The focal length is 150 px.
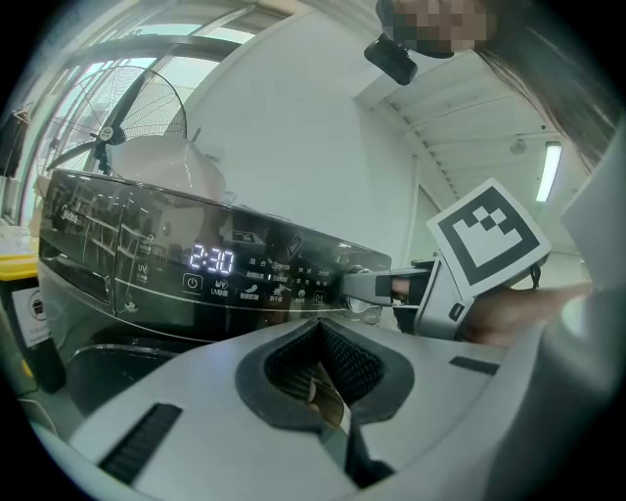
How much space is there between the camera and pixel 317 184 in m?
0.999

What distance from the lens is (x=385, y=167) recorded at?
1.347 meters

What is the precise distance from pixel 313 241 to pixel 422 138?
253.7 cm

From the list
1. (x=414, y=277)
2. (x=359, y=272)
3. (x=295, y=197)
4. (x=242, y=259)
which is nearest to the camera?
(x=414, y=277)

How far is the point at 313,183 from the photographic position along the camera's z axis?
38.68 inches

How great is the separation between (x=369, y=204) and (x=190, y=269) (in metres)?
1.382

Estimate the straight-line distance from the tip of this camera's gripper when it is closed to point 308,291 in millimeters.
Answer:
60

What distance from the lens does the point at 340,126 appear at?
1.029 meters

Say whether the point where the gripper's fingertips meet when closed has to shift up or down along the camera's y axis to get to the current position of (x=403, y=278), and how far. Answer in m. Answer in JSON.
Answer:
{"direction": "up", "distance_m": 0.029}

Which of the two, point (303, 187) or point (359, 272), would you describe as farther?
point (303, 187)

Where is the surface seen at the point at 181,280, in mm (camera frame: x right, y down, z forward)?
(-118, 28, 103)

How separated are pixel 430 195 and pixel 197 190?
3.258 metres

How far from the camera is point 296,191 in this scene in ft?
3.066

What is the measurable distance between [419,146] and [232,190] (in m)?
2.297

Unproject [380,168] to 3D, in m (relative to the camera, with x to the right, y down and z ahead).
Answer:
(0.666, -0.809, 1.311)

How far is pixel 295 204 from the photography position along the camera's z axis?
94.2 cm

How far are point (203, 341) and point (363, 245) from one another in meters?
1.307

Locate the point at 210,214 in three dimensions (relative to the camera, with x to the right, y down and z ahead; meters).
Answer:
(-0.094, -0.031, 0.116)

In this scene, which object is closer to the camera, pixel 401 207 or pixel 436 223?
pixel 436 223

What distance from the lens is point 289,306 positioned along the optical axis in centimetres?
15.5

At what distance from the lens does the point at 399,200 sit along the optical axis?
1.523m

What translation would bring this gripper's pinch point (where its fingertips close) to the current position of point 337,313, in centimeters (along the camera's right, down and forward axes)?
(2.4, 3.6, 8.2)

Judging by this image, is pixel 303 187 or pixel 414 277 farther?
pixel 303 187

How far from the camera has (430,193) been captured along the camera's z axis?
7.262ft

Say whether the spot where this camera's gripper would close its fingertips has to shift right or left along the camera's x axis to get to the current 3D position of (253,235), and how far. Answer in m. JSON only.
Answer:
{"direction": "left", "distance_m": 0.067}

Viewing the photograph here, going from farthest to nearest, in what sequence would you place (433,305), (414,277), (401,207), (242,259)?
(401,207) > (242,259) > (414,277) > (433,305)

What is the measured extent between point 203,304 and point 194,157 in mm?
216
